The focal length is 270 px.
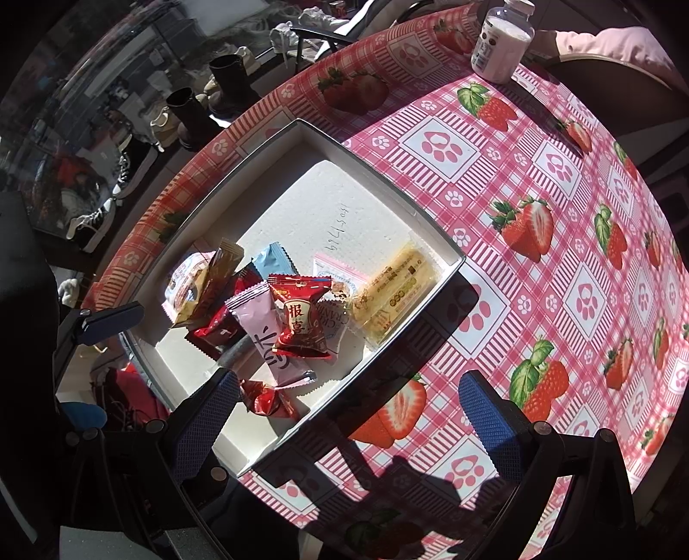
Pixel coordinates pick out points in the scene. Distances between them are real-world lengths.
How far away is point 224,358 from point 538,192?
0.37 metres

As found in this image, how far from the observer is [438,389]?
0.718 feet

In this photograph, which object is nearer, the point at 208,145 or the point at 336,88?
the point at 208,145

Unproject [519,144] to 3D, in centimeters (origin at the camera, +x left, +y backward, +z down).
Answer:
(-21.2, -23.9, -18.3)

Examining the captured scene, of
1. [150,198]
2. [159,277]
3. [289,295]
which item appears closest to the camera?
[289,295]

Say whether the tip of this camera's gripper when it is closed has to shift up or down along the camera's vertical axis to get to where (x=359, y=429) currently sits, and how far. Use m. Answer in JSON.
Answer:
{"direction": "down", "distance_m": 0.087}

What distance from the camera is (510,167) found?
23.7 centimetres

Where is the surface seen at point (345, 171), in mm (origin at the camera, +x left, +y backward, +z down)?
(2, -238, -117)

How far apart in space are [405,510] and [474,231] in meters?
0.29

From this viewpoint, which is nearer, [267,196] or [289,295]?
[289,295]

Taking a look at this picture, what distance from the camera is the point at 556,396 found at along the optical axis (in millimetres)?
210

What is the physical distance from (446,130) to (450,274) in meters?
0.17

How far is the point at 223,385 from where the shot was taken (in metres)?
0.09

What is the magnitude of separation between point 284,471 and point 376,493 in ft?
0.31

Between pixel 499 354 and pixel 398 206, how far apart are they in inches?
6.59

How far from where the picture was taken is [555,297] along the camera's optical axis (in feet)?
0.72

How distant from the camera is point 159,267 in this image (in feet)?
0.70

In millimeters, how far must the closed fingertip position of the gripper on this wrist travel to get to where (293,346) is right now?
78

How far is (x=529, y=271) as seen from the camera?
0.22 metres

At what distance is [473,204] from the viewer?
0.23 metres

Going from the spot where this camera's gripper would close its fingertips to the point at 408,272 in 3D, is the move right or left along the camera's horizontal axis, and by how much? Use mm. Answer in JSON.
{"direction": "right", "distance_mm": 48}

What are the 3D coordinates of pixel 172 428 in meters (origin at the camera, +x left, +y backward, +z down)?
(0.056, -0.064, 0.044)

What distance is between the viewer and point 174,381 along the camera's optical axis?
222 millimetres

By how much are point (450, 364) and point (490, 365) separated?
0.04 m

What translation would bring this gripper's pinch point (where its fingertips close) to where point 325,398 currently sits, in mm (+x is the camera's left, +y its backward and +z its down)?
(19, -83, 53)

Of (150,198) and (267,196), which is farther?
(150,198)

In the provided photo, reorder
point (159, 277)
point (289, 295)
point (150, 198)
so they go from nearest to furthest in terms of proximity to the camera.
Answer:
point (289, 295) < point (159, 277) < point (150, 198)
